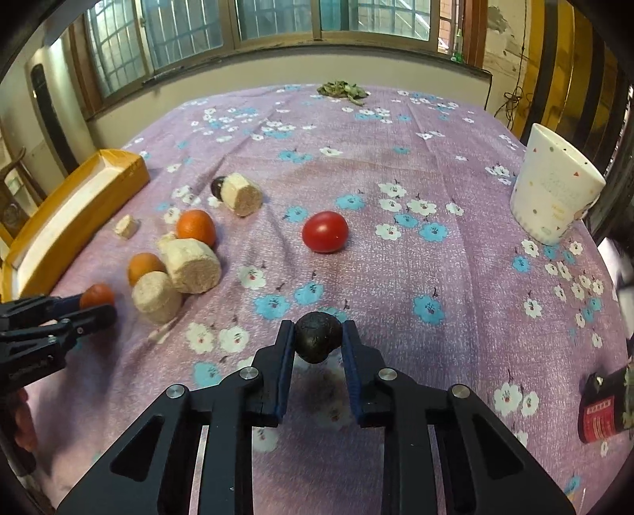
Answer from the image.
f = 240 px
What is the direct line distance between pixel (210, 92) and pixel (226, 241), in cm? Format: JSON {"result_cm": 136.2}
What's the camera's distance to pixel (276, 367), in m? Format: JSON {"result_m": 0.080}
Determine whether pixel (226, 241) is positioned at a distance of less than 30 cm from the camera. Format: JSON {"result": true}
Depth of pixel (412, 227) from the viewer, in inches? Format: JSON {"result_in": 7.4}
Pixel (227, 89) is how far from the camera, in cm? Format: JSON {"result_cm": 101.4}
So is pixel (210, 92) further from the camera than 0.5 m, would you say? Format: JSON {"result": true}
